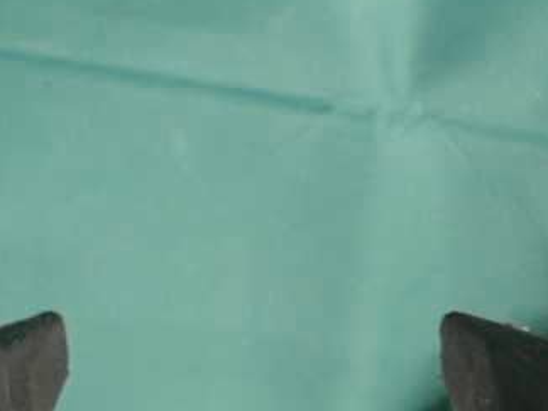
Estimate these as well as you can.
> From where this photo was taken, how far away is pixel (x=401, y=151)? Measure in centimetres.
36.2 centimetres
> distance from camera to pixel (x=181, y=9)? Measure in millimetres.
350 millimetres
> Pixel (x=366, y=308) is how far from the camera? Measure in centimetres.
37.4 centimetres
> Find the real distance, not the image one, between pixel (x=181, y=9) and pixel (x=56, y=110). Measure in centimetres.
5.2 centimetres
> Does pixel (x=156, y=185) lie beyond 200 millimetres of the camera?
Yes
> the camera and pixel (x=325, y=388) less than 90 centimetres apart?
Yes
